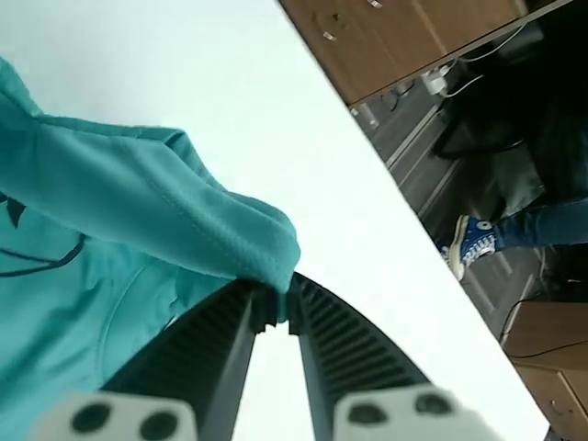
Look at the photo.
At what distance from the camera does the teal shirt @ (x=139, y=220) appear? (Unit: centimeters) 14.8 centimeters
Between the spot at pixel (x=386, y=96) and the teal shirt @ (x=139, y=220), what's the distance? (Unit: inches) 62.9 inches
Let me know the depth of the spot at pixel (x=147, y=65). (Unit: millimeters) 312 millimeters
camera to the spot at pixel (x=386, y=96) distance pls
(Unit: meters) 1.620 meters
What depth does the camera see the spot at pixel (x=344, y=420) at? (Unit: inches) 2.9 inches
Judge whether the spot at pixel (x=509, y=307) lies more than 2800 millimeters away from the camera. No
